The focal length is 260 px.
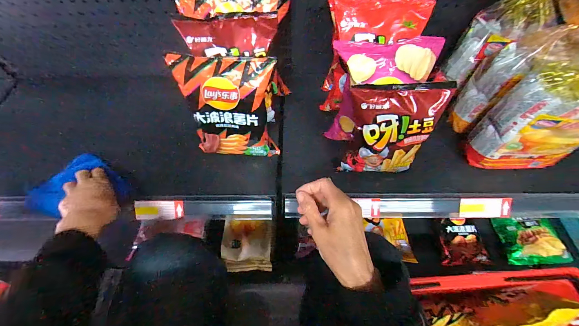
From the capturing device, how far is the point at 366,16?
0.450 metres

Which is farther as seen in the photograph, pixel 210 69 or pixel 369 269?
pixel 210 69

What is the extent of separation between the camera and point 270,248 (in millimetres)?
669

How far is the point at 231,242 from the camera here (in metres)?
0.683

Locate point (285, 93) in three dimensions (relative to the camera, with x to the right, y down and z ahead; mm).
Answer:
(-10, -164, 604)

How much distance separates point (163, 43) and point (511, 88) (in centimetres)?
65.6

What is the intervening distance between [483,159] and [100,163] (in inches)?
29.39

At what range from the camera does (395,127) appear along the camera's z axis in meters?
0.391

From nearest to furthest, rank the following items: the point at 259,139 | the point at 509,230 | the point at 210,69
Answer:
the point at 210,69 < the point at 259,139 < the point at 509,230

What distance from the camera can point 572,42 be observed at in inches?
15.69

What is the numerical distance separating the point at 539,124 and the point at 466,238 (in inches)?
16.15

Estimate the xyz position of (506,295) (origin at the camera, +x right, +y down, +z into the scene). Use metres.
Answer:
(0.480, 0.292, 0.565)

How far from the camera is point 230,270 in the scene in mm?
663

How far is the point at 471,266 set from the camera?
674 millimetres

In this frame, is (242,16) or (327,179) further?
(242,16)

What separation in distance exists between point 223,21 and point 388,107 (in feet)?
0.975

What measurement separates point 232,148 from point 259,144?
5.2 centimetres

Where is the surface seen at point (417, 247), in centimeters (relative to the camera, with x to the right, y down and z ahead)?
(38.0, 25.1, 76.1)

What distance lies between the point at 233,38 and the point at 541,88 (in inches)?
18.37

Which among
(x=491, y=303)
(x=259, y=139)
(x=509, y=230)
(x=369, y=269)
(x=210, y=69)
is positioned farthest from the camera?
(x=509, y=230)

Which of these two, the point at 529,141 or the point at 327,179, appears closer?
the point at 327,179

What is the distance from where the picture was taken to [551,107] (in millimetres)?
360

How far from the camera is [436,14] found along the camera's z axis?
1.692 feet
